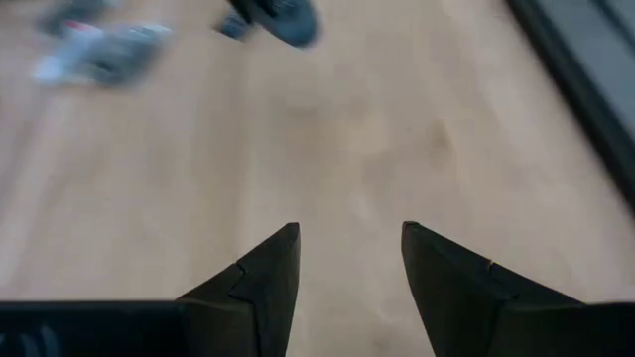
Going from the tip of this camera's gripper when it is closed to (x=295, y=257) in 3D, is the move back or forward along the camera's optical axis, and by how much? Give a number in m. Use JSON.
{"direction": "back", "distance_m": 0.018}

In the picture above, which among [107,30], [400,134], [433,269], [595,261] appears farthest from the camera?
[107,30]

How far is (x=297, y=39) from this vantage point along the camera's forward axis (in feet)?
1.143

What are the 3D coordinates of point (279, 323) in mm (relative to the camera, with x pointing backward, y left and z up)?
(-76, 10, -34)

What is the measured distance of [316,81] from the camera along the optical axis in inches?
13.29

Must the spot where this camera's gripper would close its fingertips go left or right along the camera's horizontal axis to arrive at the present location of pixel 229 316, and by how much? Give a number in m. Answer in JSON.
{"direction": "left", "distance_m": 0.024}

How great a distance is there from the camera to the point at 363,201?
0.267 meters

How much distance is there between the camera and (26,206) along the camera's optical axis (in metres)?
0.301

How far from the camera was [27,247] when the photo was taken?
28.0cm

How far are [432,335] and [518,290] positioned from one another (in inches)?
1.27

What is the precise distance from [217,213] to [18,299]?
172 millimetres

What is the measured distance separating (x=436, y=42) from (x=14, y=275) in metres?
0.455

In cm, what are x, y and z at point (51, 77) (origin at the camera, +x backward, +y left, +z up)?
(-38.5, 32.6, 12.5)

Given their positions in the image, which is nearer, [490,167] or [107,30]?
[490,167]

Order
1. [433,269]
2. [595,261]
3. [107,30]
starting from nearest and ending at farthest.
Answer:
[433,269] < [595,261] < [107,30]

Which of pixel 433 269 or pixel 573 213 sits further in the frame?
pixel 573 213

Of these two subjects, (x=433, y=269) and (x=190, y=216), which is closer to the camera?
(x=433, y=269)

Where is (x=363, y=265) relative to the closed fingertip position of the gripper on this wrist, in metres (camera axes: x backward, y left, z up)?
(-0.133, -0.023, -0.046)

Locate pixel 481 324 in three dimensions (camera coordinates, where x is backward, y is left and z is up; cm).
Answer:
(-6.2, -3.2, -2.8)

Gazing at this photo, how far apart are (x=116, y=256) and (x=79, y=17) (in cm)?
36.2

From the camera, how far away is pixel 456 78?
1.043ft

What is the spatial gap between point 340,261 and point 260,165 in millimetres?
115

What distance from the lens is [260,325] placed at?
61mm

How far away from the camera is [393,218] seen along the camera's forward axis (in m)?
0.257

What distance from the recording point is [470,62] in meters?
0.326

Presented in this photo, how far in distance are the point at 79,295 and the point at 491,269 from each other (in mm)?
304

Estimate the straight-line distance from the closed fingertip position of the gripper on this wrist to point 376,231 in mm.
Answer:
150
